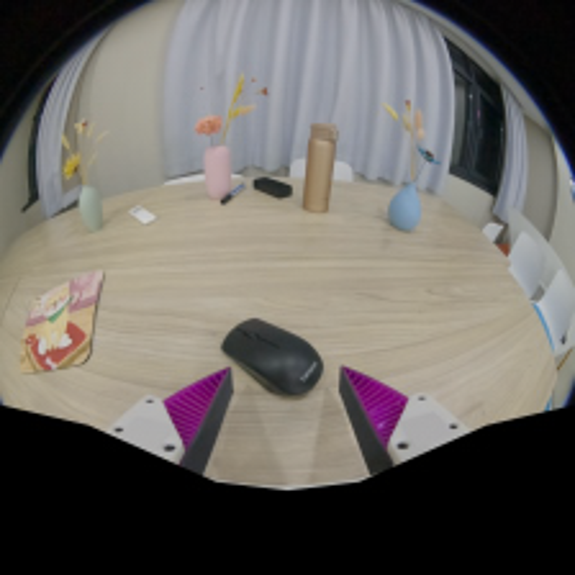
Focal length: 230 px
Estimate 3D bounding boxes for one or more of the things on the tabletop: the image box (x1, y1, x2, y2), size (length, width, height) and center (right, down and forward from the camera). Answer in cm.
1. black computer mouse: [221, 318, 323, 395]; [10.0, 5.4, 3.5]; [-1.6, 7.0, 21.6] cm

